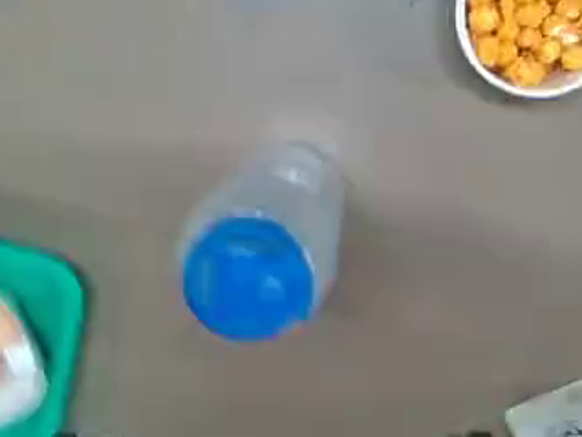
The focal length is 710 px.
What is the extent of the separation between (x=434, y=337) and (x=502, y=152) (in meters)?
0.168

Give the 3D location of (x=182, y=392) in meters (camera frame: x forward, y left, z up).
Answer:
(0.639, 0.097, -0.157)

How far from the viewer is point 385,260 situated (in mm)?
596

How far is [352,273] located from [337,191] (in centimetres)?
8.4

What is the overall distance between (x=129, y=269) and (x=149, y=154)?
4.05 inches

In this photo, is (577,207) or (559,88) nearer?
(559,88)

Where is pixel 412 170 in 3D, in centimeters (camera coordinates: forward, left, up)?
(57.9, -10.0, 3.9)

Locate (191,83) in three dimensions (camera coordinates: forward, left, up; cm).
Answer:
(58.1, 8.0, 11.0)

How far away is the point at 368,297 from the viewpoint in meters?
0.604

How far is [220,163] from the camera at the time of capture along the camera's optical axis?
593 millimetres

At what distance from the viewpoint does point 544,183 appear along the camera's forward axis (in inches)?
22.45

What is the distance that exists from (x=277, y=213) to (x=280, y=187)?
0.056 metres

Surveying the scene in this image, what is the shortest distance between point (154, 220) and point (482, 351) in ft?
0.994

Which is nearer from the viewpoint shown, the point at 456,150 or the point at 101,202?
the point at 456,150

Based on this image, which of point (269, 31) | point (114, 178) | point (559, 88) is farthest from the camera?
point (114, 178)

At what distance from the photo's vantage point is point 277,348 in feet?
2.040

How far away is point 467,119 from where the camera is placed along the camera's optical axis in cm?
56.6

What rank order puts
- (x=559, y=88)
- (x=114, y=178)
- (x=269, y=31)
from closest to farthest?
(x=559, y=88), (x=269, y=31), (x=114, y=178)

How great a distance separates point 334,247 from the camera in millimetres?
446

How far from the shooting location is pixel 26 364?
2.023 feet

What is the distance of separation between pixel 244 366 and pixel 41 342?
181 millimetres

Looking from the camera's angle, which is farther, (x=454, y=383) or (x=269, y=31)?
(x=454, y=383)

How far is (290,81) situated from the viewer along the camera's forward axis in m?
0.573
